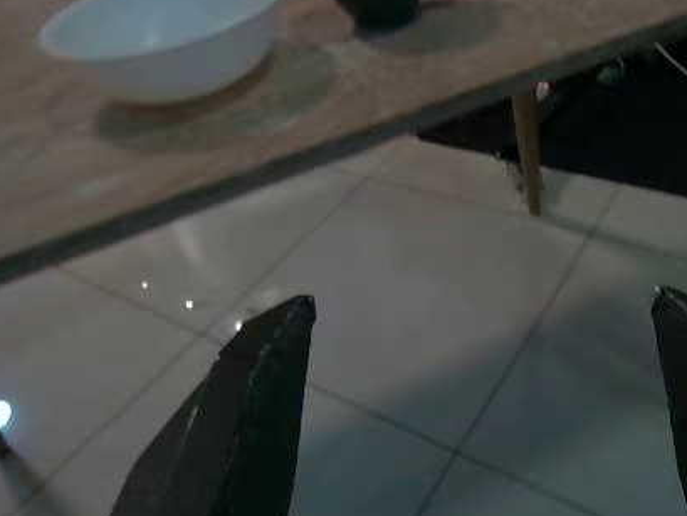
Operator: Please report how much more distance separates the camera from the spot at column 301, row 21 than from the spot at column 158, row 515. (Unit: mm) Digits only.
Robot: 455
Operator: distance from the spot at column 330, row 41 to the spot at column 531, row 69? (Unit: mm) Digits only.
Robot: 151
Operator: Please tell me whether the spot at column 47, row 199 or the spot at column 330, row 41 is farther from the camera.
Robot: spot at column 330, row 41
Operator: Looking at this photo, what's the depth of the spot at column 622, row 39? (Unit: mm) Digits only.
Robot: 422
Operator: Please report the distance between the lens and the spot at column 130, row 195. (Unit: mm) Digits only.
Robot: 373
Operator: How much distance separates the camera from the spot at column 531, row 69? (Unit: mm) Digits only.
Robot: 410
